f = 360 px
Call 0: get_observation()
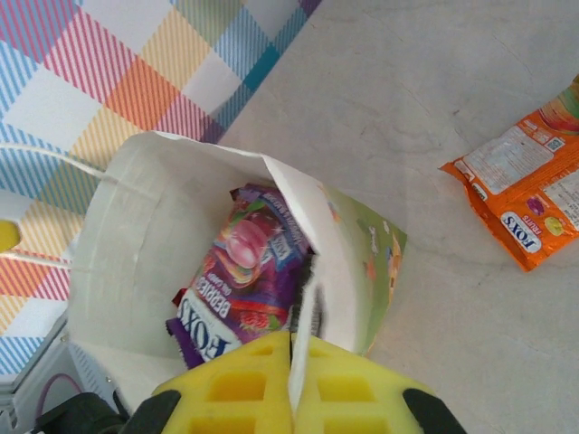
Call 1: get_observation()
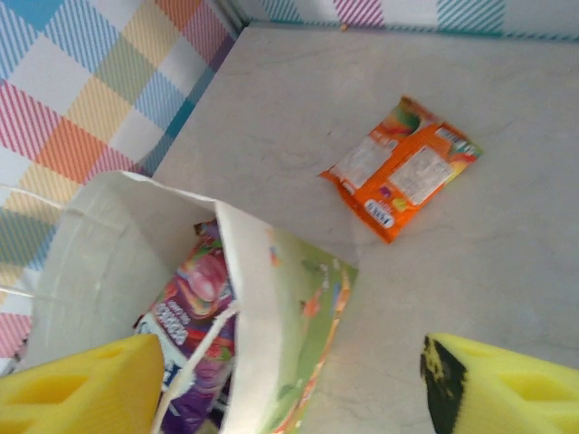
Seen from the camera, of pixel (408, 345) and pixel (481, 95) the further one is pixel (481, 95).
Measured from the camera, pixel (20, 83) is 53 centimeters away.
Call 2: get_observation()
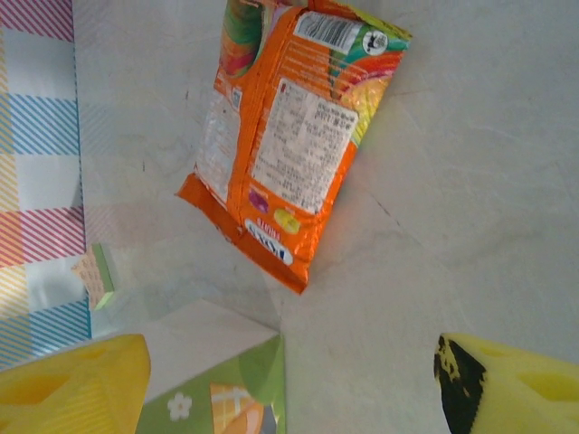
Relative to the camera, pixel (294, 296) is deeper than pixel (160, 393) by 5 centimeters.
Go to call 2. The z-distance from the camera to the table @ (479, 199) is 15 centimeters.
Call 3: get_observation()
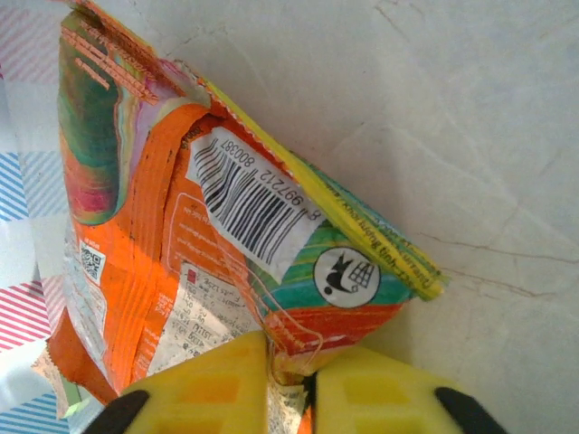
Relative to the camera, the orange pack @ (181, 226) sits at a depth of 9 centimeters.
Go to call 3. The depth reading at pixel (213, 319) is 9 centimeters.
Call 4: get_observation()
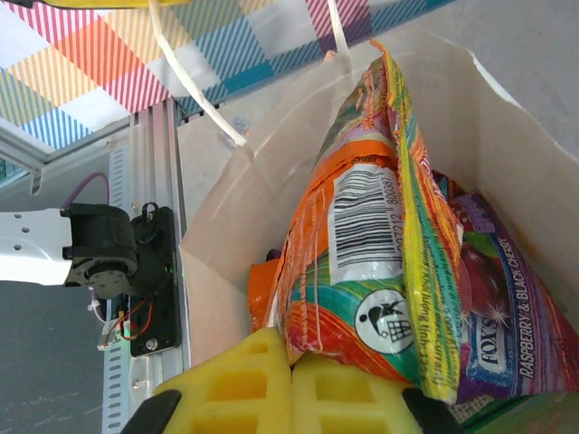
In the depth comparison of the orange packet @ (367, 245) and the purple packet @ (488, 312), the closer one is the orange packet.
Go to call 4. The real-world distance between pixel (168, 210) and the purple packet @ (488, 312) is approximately 44 centimeters.
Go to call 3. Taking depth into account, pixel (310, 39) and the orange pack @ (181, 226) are 5 centimeters apart.
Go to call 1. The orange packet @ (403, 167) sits 43 centimeters from the camera.
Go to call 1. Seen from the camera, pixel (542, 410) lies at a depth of 6 centimeters.
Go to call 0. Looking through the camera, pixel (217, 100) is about 64 centimeters away.
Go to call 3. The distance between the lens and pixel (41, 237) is 38 centimeters.
